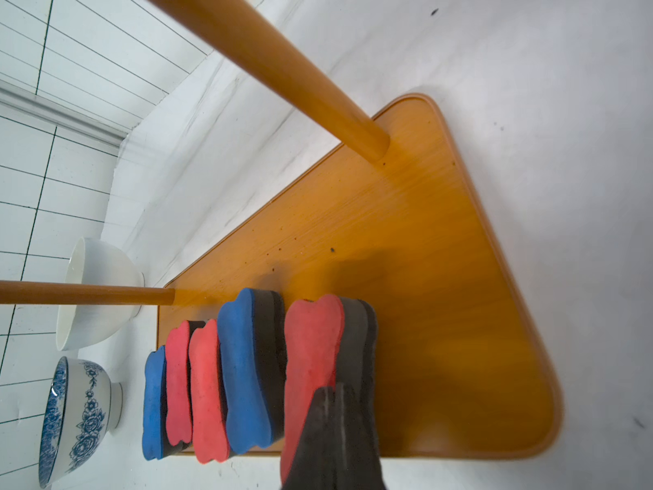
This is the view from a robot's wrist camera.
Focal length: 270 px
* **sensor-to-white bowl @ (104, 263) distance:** 0.306 meters.
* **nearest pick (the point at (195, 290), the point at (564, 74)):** The point at (564, 74).
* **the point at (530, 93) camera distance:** 0.102 meters.
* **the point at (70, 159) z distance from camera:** 0.582 meters.
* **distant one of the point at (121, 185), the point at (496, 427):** The point at (121, 185).
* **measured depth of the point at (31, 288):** 0.199 meters.
